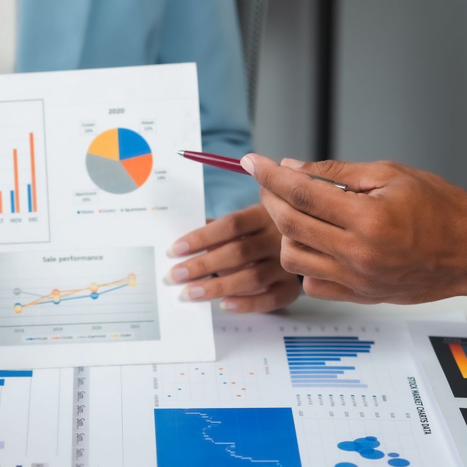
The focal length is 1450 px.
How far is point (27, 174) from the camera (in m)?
1.048
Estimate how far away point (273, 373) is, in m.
1.022
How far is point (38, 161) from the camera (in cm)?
104.9
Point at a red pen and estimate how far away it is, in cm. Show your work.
Position in the image: (238, 167)
Endpoints: (178, 154), (346, 185)
Size in pixels = sqrt((346 - 178)^2 + (185 - 154)^2) = 171 px
True size: about 11.9 cm
Distance = focal length * true size / size in pixels = 1450 * 11.9 / 171 = 100.9 cm
